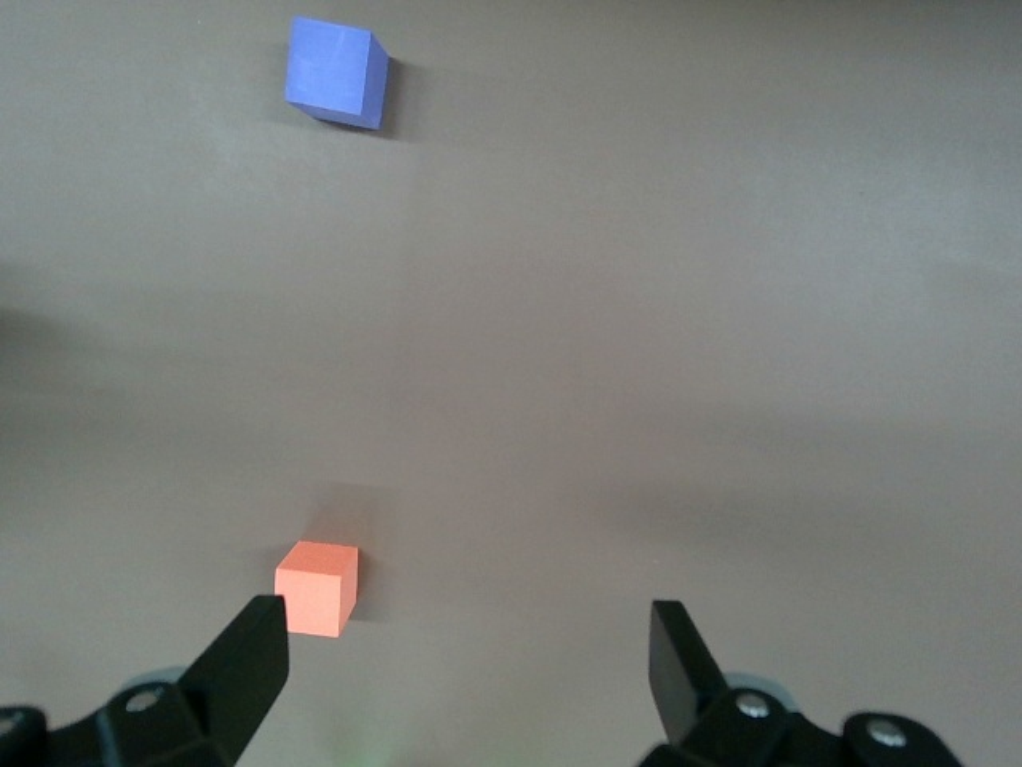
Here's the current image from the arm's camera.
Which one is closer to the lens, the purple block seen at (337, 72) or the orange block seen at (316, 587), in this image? purple block
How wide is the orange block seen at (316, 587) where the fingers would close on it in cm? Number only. 7.6
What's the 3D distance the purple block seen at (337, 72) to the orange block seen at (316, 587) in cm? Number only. 43.2
